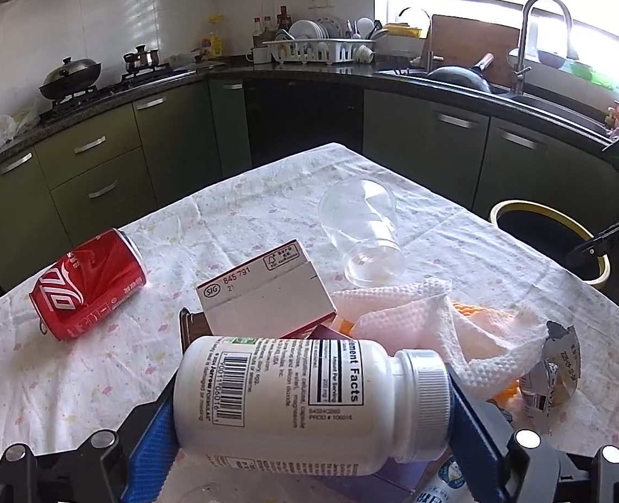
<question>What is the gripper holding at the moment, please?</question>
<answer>A white plastic bottle</answer>
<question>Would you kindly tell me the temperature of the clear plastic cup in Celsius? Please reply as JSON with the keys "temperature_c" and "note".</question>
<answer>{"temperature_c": null, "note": "The cup's temperature can't be told from the photo."}</answer>
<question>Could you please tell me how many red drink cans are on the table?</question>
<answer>One red can</answer>
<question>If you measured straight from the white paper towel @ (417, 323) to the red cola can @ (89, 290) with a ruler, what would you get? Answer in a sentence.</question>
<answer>Taking depth into account, the white paper towel @ (417, 323) and the red cola can @ (89, 290) are 26.4 cm apart.</answer>
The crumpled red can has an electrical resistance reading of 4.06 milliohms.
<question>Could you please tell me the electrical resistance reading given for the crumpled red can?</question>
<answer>The crumpled red can's resistance reading is 4.06 milliohms.</answer>
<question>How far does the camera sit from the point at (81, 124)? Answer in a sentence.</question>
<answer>The camera depth at the point at (81, 124) is 108.8 cm.</answer>
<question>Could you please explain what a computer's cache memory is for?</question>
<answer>Cache memory keeps frequently used data close to the processor so it can be reached more quickly.</answer>
